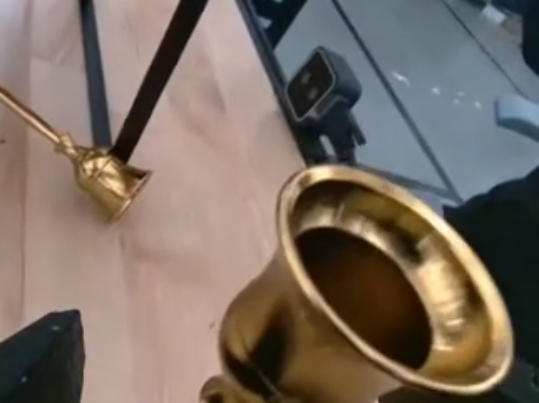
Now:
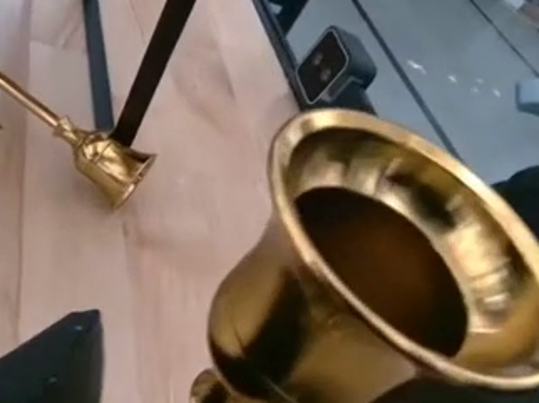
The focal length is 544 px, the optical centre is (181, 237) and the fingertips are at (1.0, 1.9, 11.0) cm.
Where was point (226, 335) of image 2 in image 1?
[236, 347]
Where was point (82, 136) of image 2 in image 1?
[83, 152]
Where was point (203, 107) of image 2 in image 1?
[196, 124]
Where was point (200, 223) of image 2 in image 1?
[193, 236]
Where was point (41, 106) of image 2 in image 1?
[43, 122]
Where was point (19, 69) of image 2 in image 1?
[19, 85]
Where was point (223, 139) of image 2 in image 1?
[215, 155]
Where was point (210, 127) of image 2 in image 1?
[203, 143]
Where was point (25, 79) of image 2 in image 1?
[27, 95]
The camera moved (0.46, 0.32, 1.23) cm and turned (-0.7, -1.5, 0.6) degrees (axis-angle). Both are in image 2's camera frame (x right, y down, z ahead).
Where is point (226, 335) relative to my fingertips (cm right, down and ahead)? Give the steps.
In image 1: (236, 347)
Lens distortion: small, but the shift is too small to rely on once the turn is undone
Estimated depth: about 7.5 cm
Right of the camera = (x - centre x) * depth / focal length = (226 - 181) * 7.5 / 544 = 0.6 cm
Down from the camera = (y - centre y) * depth / focal length = (335 - 237) * 7.5 / 544 = 1.4 cm
From the fingertips = (right, down, depth) - fingertips = (0.6, 1.4, 7.5) - (1.0, 1.9, 11.0) = (-0.4, -0.5, -3.5) cm
Between the fingers? maybe
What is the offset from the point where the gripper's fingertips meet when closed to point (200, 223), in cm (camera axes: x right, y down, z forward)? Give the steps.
In image 1: (193, 236)
Lens distortion: small
With the camera's turn undone = (193, 236) rotated by (0.7, 1.5, -0.6) degrees = (207, 229)
Disparity in x = 207 - 200 = 7 px, too small to triangulate
Estimated depth: about 28.6 cm
Right of the camera = (x - centre x) * depth / focal length = (200 - 181) * 28.6 / 544 = 1.0 cm
Down from the camera = (y - centre y) * depth / focal length = (223 - 237) * 28.6 / 544 = -0.7 cm
From the fingertips = (right, down, depth) - fingertips = (1.0, -0.7, 28.6) - (1.0, 1.9, 11.0) = (0.0, -2.6, 17.6) cm
Between the fingers? no
